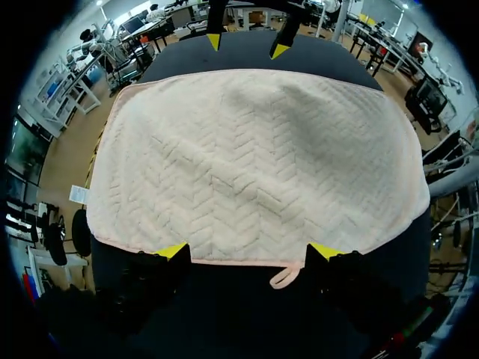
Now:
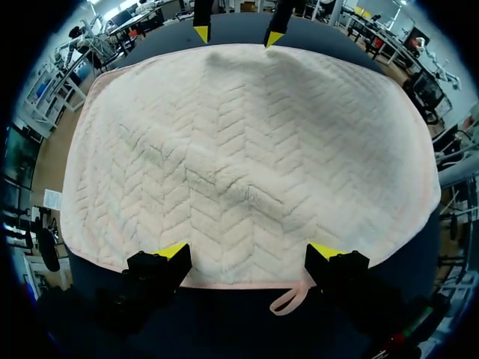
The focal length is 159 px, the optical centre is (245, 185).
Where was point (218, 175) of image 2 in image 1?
[235, 181]
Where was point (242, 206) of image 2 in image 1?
[252, 203]
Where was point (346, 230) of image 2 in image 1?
[330, 224]
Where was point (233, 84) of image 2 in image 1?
[246, 109]
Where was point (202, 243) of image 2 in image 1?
[221, 229]
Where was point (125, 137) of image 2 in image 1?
[158, 147]
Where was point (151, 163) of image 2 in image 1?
[182, 170]
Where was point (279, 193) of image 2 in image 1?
[278, 194]
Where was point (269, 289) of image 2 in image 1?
[270, 266]
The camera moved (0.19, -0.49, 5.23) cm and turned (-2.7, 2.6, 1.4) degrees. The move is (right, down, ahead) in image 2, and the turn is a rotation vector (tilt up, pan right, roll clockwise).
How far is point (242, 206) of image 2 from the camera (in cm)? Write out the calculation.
Match in image 1: (252, 203)
Lens distortion: small
Without the rotation = (252, 203) rotated by (2.7, -2.6, -1.4) degrees = (245, 195)
Disparity in y = 195 − 206 = -11 px
Pixels from centre = 195 − 185 = 10 px
Depth = (focal length × move down − pixels from centre × move ahead) ÷ disparity = (159 × (-0.49) − 10 × 5.23) ÷ (-11) = (-77.91 − 52.3) ÷ (-11) = -130.21 ÷ (-11) = 11.8 cm
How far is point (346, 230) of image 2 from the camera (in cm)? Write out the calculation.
Match in image 1: (330, 224)
Lens distortion: too large to triangulate
Estimated depth ≈ 12.0 cm
